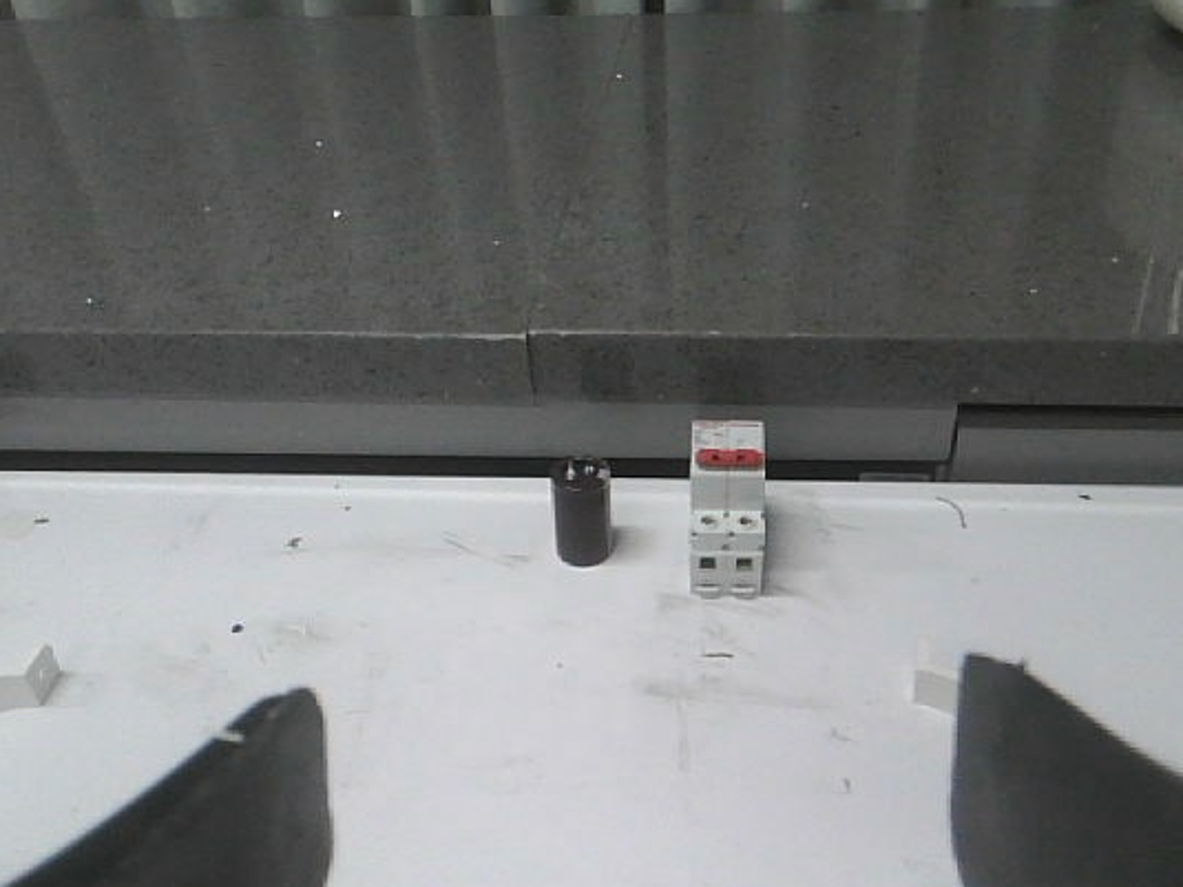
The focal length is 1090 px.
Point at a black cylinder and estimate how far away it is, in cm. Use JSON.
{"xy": [582, 476], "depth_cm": 52.9}
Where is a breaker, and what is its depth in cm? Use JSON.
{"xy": [730, 458], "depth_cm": 50.5}
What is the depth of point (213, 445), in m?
0.627
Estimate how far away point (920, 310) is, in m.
0.558
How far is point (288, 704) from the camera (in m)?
0.108
